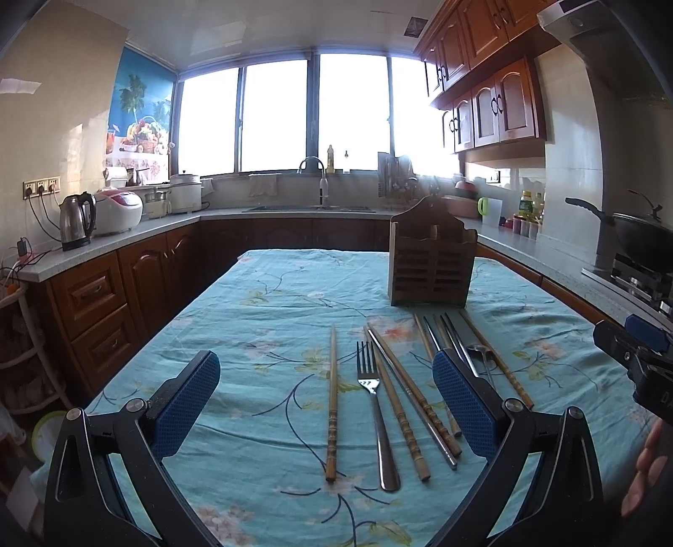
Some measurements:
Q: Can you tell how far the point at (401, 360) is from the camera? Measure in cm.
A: 28.2 cm
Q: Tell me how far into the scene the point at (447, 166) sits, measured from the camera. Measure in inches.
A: 74.9 in
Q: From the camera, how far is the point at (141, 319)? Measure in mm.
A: 938 mm
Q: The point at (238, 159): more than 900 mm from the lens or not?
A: Yes
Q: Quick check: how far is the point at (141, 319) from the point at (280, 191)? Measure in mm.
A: 1356 mm
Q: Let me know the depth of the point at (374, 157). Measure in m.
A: 1.941 m
